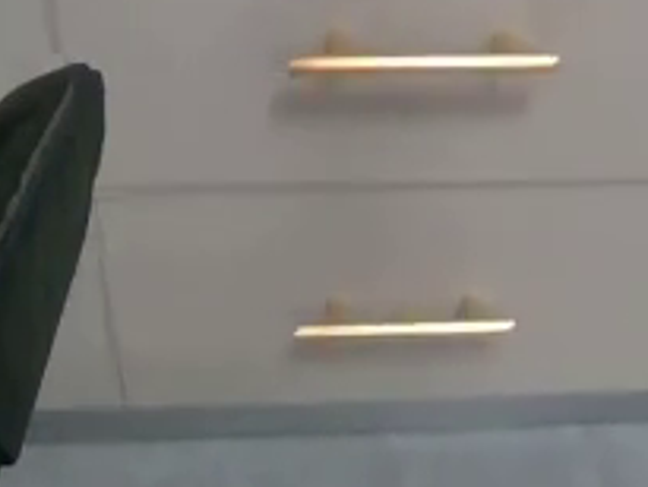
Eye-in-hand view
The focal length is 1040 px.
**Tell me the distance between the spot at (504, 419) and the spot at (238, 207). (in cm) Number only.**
30.0

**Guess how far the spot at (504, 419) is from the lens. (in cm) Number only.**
83.6

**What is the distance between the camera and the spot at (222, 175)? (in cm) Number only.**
66.3

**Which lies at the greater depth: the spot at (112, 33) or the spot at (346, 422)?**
spot at (346, 422)

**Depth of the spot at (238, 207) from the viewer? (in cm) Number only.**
68.2

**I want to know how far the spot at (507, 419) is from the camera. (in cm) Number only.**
83.6

